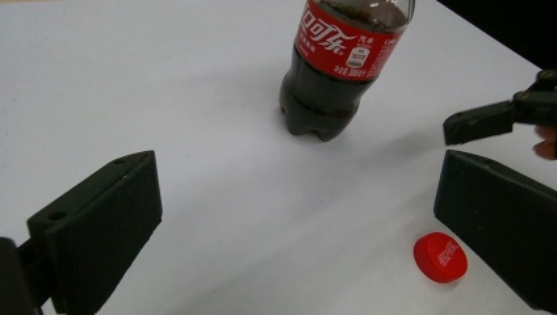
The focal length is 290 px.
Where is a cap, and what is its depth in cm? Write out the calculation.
Position in the image: (439, 257)
Edges: (420, 270), (459, 245)
Apparent size = sqrt((459 - 420)^2 + (270 - 245)^2) = 46 px
Actual size: about 3.1 cm
Depth = focal length * actual size / apparent size = 290 * 3.1 / 46 = 19.5 cm
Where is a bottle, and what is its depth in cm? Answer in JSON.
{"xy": [335, 72], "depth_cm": 17.2}
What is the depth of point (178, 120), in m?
0.21
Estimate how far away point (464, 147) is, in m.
0.27
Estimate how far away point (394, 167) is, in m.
0.23
